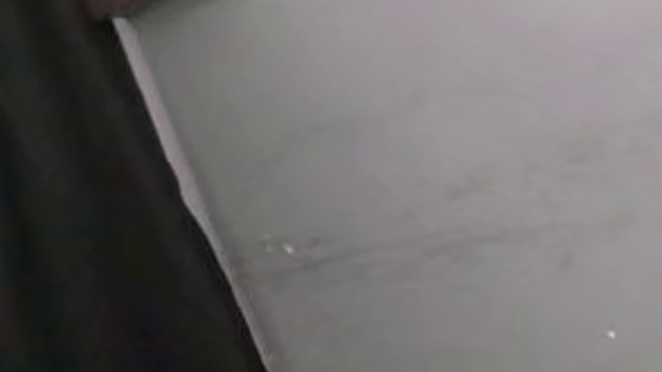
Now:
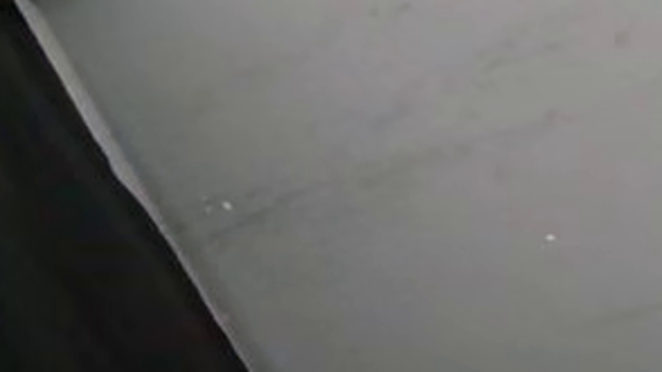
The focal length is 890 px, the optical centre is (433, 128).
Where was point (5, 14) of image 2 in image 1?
[102, 33]
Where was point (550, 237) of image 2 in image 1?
[608, 335]
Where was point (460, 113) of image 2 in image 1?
[535, 199]
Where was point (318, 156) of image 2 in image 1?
[386, 217]
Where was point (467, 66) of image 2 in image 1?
[549, 155]
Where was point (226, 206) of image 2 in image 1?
[287, 249]
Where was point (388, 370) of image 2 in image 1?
out of view
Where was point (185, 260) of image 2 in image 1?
[238, 293]
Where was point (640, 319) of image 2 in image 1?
out of view
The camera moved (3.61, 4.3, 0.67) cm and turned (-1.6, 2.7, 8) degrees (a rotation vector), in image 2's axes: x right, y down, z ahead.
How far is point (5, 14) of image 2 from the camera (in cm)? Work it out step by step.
Same point in image 1: (102, 33)
Lens distortion: small
With the camera's turn undone = (102, 33) rotated by (1.6, -2.7, -8) degrees = (40, 57)
Disparity in y = 57 - 14 = 43 px
Pixels from centre = 57 - 128 = -71 px
Depth = (focal length × move down - pixels from centre × move ahead) / disparity = (890 × 4.3 - (-71) × 0.67) / 43 = (3827 - (-47.57)) / 43 = 3874.57 / 43 = 90.1 cm
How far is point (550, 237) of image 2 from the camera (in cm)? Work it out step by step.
Same point in image 1: (608, 335)
Lens distortion: small
With the camera's turn undone = (608, 335) rotated by (1.6, -2.7, -8) degrees = (589, 284)
Disparity in y = 284 - 237 = 47 px
Pixels from centre = 284 - 128 = 156 px
Depth = (focal length × move down - pixels from centre × move ahead) / disparity = (890 × 4.3 - 156 × 0.67) / 47 = (3827 - 104.52) / 47 = 3722.48 / 47 = 79.2 cm
